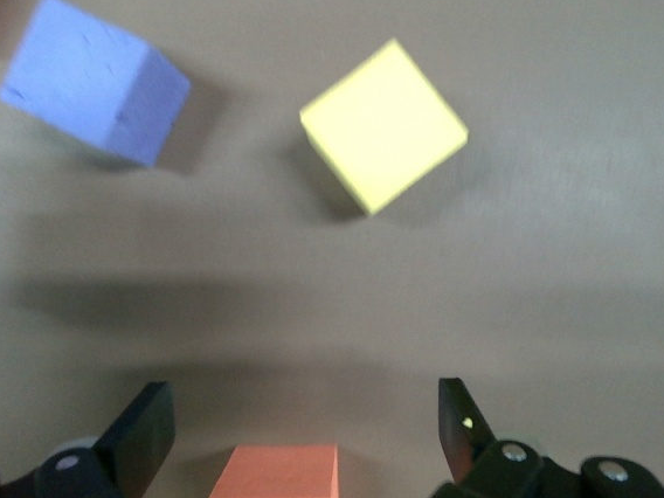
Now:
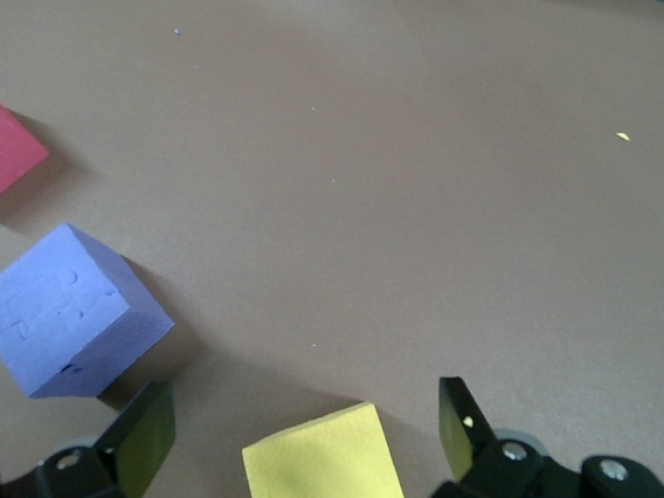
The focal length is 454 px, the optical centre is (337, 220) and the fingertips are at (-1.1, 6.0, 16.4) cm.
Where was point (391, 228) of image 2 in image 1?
out of view
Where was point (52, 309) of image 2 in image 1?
[81, 74]
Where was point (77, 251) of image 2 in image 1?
[75, 17]
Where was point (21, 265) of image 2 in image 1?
[31, 47]
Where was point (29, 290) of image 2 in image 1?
[51, 66]
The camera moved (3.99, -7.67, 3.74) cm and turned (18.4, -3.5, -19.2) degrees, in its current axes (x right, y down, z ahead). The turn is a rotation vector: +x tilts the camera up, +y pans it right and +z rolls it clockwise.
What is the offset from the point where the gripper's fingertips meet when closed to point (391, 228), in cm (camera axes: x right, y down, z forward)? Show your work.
Same point in image 1: out of view, so can't triangulate
Estimated depth: about 28.6 cm
Right of the camera = (x - centre x) * depth / focal length = (391 - 337) * 28.6 / 454 = 3.4 cm
Down from the camera = (y - centre y) * depth / focal length = (228 - 220) * 28.6 / 454 = 0.5 cm
From the fingertips = (right, down, depth) - fingertips = (3.4, 0.5, 28.6) - (-1.1, 6.0, 16.4) = (4.5, -5.5, 12.2) cm
If I closed now, would that point be between the fingertips? no
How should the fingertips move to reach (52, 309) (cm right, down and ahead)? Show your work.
Same point in image 1: (81, 74)
Lens distortion: small
With the camera's turn undone = (81, 74) rotated by (-18.4, 3.5, 19.2) degrees = (165, 161)
Parallax in y = 161 - 309 = -148 px
Pixels from centre = 161 - 220 = -59 px
Depth = (focal length * move down - pixels from centre * move ahead) / parallax = (454 * (-7.67) - (-59) * 3.74) / (-148) = (-3482.18 - (-220.66)) / (-148) = -3261.52 / (-148) = 22.0 cm
Right of the camera: about -14.0 cm
Down from the camera: about 4.4 cm
From the fingertips = (right, down, depth) - fingertips = (-14.0, 4.4, 22.0) - (-1.1, 6.0, 16.4) = (-12.9, -1.6, 5.6) cm
If I closed now, would that point be between the fingertips? no
